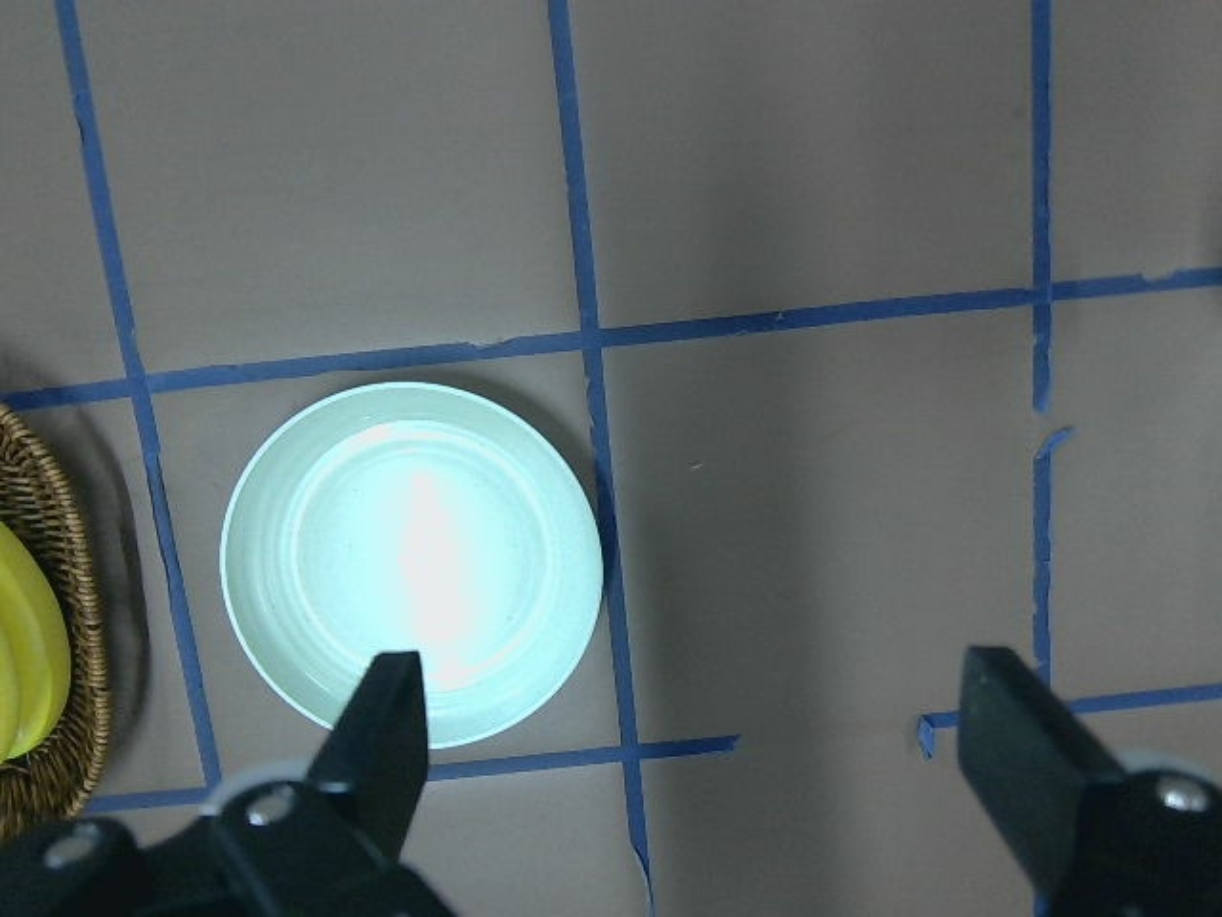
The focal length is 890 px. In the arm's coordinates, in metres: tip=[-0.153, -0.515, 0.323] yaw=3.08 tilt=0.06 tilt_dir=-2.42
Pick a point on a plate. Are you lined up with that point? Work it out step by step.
Plate: at (405, 516)
Spot straight below the gripper: (635, 431)
Error right in the picture ≈ -0.123 m
Error up in the picture ≈ -0.042 m
Picture right, in the arm's axes = (cos(yaw), sin(yaw)) = (cos(3.08), sin(3.08)) = (-0.998, 0.062)
Picture up, in the arm's axes = (-sin(yaw), cos(yaw)) = (-0.062, -0.998)
Move = error right × picture right + error up × picture up = -0.123 × (-0.998, 0.062) + (-0.042) × (-0.062, -0.998) = (0.125, 0.034) m
Goal = tip + move = (-0.153, -0.515) + (0.125, 0.034) = (-0.028, -0.481) m
Distance to move = √(0.125² + 0.034²) = 0.130 m
Lined up (within 0.02 m)? 0.130 ≥ 0.02, so no
